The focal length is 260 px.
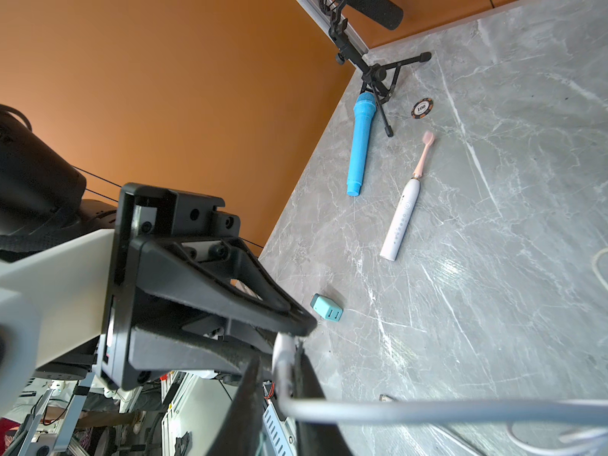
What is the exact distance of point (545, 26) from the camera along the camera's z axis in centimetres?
40.6

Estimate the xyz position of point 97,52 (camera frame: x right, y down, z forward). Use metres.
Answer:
(-0.430, -0.341, 0.482)

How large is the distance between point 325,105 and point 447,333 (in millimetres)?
655

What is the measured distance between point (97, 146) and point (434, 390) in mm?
754

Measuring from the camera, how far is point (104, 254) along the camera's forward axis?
0.383 feet

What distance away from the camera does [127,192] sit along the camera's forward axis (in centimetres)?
11.6

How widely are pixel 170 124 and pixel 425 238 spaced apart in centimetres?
59.9

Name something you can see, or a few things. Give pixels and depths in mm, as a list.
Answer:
- electric toothbrush (401, 221): 442 mm
- blue microphone (360, 146): 568 mm
- poker chip (421, 108): 517 mm

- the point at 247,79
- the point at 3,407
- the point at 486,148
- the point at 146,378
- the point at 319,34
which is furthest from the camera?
the point at 319,34

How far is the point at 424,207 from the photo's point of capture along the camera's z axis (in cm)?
44.2

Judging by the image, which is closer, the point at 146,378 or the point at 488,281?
the point at 146,378

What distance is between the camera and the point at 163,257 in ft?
0.36

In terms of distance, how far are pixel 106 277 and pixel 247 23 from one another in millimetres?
697

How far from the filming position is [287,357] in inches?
3.63

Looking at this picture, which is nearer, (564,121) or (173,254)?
(173,254)

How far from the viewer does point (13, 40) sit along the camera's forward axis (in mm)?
415

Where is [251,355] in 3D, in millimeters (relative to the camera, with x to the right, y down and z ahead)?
(-23, 51, 109)

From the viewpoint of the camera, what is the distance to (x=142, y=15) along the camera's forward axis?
501 millimetres
